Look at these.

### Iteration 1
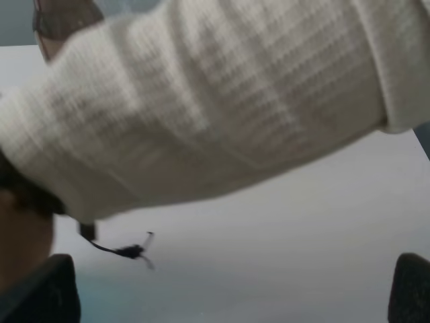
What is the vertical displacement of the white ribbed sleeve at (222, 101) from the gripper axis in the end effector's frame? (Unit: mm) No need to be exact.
30mm up

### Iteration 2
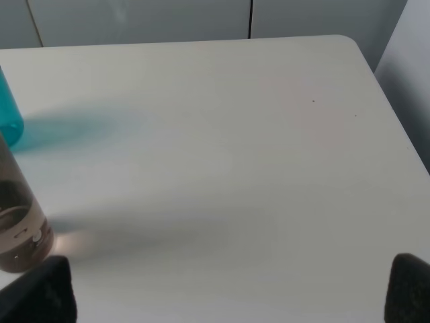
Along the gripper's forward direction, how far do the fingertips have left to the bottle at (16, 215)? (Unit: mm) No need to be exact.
201mm

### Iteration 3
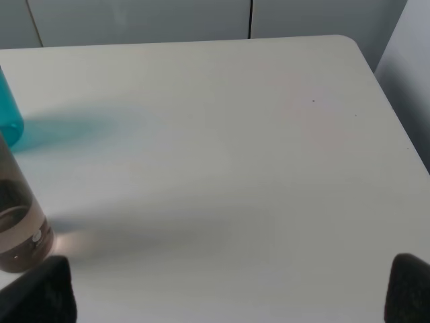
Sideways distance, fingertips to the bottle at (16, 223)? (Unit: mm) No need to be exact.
162mm to the left
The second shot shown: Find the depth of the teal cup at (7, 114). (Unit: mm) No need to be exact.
483mm

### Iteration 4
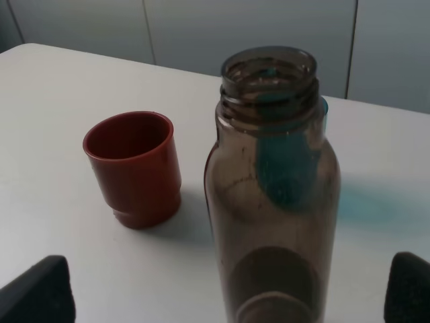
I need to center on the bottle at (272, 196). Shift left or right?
right
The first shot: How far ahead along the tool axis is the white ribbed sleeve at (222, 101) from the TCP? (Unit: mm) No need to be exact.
74mm
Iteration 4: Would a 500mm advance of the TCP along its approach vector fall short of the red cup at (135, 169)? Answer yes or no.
no
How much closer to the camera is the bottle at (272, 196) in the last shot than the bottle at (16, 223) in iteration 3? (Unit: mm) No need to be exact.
167mm
